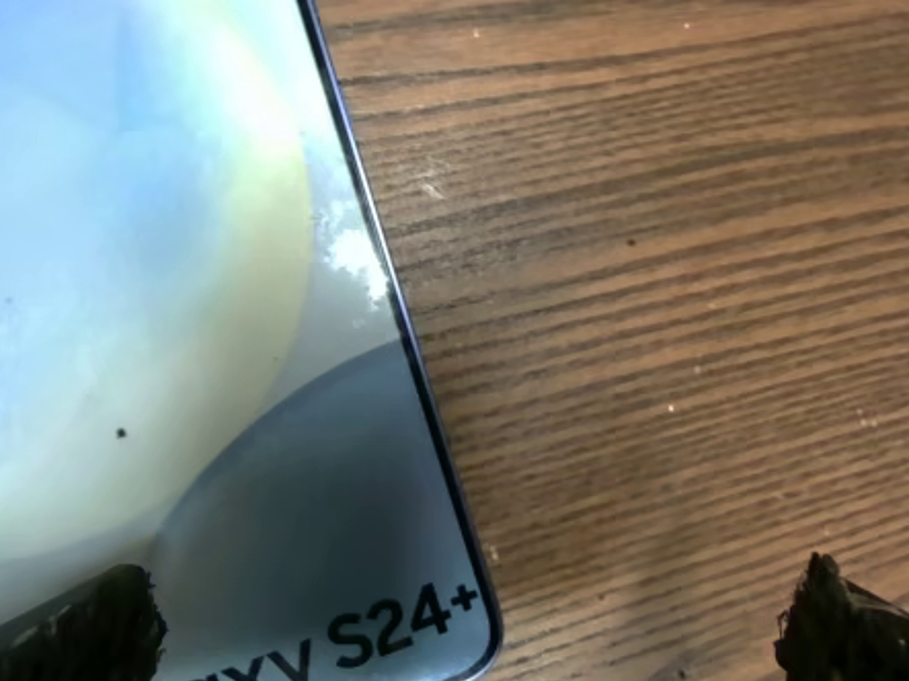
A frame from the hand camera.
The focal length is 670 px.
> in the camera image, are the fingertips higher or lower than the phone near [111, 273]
lower
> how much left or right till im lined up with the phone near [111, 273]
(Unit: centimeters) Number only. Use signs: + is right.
-5.5
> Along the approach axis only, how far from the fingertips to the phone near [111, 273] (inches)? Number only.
1.0
